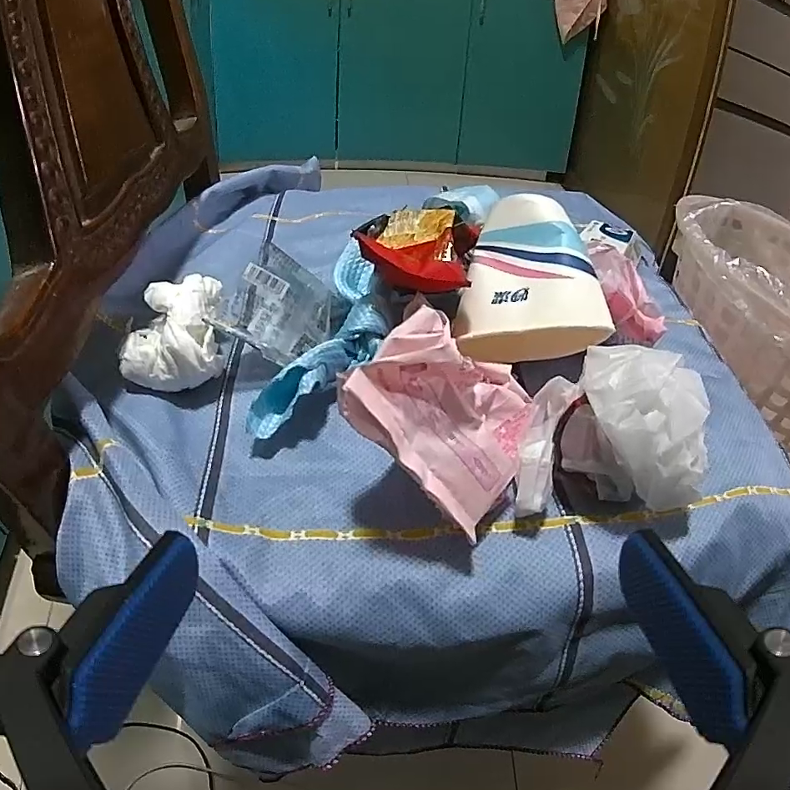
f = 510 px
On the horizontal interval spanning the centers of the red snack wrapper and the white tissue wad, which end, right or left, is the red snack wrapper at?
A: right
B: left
A: right
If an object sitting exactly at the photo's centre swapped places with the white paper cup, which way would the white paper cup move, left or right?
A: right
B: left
B: left
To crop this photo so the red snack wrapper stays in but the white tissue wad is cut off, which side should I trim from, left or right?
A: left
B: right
A: left
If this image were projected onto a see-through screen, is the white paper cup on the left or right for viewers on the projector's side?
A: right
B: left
A: right
